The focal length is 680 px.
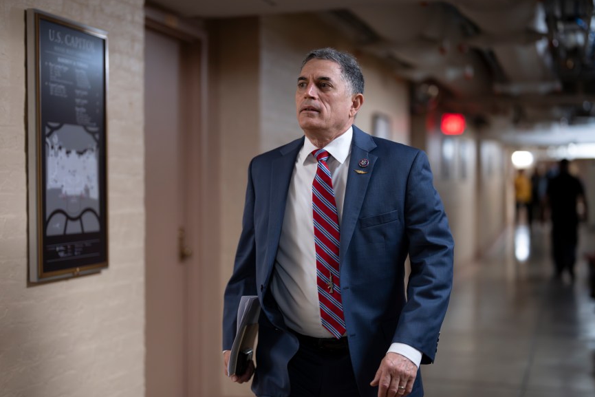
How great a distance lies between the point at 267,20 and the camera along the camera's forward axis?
448 cm

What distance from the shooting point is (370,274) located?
2.00 m

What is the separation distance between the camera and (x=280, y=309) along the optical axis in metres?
2.12

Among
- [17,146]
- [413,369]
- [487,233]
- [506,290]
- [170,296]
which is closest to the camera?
[413,369]

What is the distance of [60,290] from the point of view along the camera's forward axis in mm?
2798

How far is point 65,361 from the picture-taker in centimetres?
283

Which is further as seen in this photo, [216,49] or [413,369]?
[216,49]

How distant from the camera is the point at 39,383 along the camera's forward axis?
8.83 feet

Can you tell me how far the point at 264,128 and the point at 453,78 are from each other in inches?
146

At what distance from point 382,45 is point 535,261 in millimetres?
7915

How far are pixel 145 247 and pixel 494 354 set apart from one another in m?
3.34

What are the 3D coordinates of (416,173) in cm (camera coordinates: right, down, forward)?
(35, -8, 201)

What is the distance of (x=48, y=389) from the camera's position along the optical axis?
2741 millimetres

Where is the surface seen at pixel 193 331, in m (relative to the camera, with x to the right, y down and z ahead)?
(-0.65, 0.84, 4.29)

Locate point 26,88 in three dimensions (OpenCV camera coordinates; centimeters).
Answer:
(-103, -42, 258)

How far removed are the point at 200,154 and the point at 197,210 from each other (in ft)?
1.17

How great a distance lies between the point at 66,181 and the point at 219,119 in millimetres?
1779

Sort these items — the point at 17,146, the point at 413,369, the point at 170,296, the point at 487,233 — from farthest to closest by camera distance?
the point at 487,233 > the point at 170,296 > the point at 17,146 > the point at 413,369

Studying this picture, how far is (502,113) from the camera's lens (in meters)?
11.3

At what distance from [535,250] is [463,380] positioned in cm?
1020

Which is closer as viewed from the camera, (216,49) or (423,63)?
(216,49)

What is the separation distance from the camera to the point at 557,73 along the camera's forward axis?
8.22 meters
